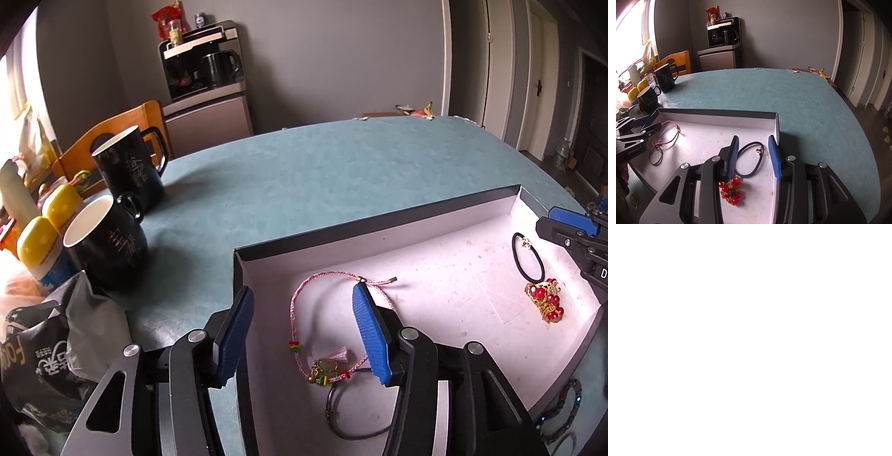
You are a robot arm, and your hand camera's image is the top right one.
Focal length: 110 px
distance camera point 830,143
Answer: approx. 15.7cm
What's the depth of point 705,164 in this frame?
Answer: approx. 6.6cm
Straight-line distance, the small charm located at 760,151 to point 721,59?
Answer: approx. 99.7cm
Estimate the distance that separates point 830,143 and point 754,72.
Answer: approx. 37.2cm
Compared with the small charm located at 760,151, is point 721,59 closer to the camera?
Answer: no
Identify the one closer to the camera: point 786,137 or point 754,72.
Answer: point 786,137
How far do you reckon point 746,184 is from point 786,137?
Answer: approx. 10.4cm
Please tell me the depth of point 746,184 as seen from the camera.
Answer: approx. 12.0cm
